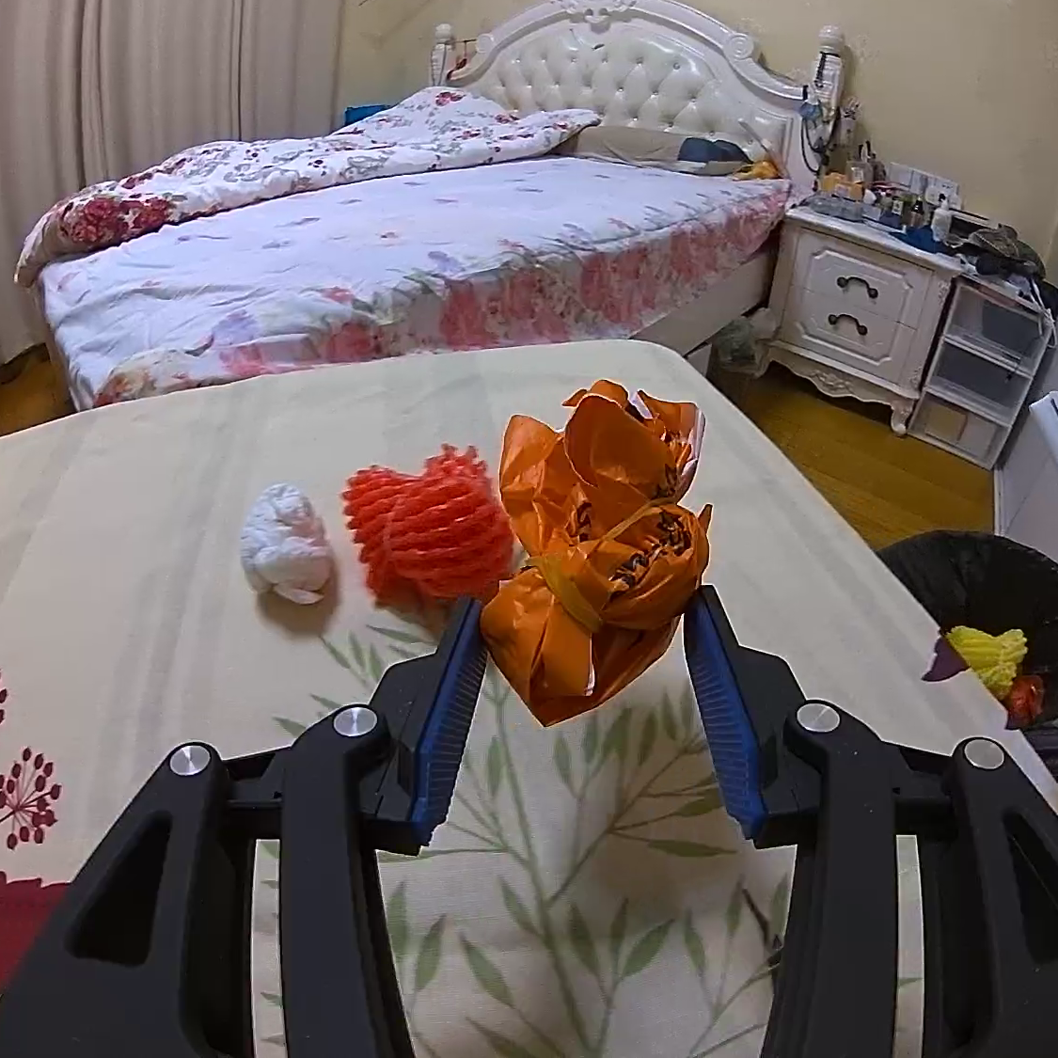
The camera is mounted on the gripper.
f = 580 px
The physical length of the crumpled orange plastic bag at column 606, row 551 comes to roughly 6.6 cm.
The 3D distance between the white wad at column 286, row 542 and the white nightstand at column 860, row 297 comes to 164.4 cm.
From the lens, the floral tablecloth at column 107, row 589 is about 19.5 cm away.
